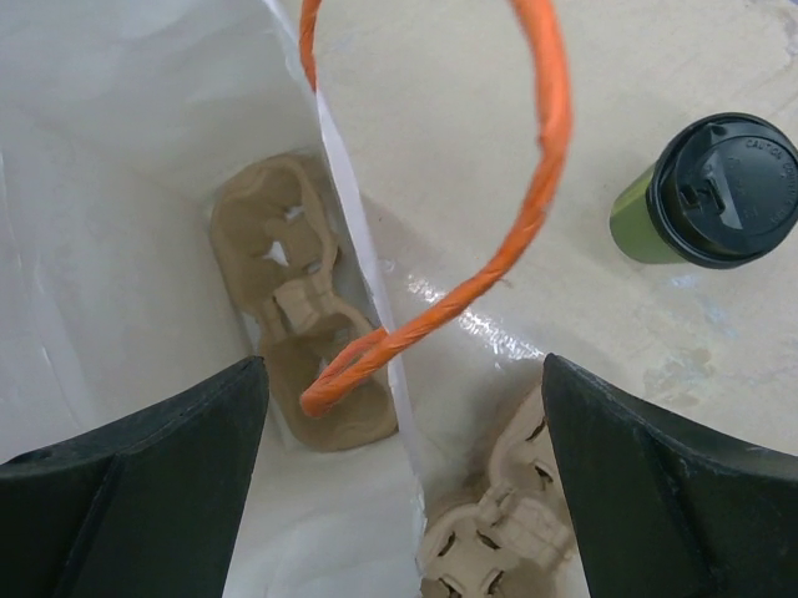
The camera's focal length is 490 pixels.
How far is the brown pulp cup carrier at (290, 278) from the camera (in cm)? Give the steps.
Actual size ≈ 21.3 cm
Edge pixels: (255, 164), (342, 448)
Size in pixels = sqrt((342 - 255)^2 + (448 - 164)^2) = 297 px
Distance from the camera = focal length * actual size / size in pixels = 490 * 21.3 / 297 = 35.1 cm
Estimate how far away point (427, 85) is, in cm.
40.5
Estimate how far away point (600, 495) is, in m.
0.10
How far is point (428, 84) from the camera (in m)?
0.41
